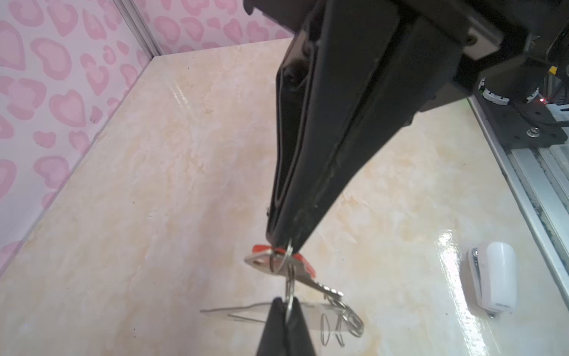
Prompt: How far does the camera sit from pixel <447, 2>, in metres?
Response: 0.073 m

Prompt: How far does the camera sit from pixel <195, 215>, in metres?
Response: 0.373 m

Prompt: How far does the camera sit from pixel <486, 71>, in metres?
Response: 0.097 m

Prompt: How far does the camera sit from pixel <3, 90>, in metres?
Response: 0.405 m

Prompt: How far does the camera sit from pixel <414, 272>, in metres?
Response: 0.278 m

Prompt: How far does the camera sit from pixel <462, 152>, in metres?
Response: 0.349 m

